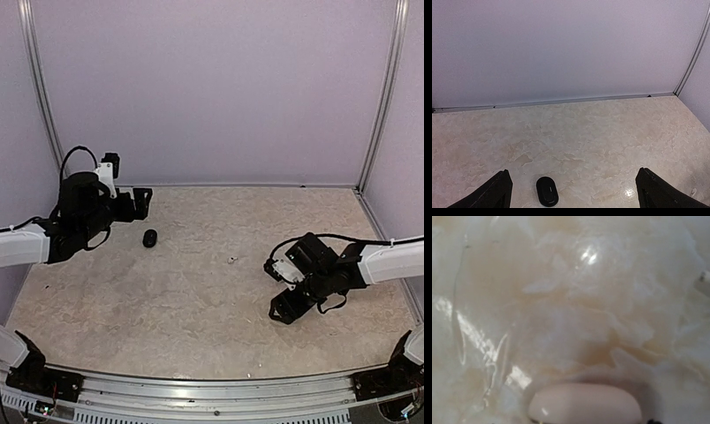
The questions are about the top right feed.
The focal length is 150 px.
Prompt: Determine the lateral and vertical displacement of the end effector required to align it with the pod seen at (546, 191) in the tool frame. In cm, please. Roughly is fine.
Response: Left 5 cm, down 18 cm

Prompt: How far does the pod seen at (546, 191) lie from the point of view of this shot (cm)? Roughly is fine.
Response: 27 cm

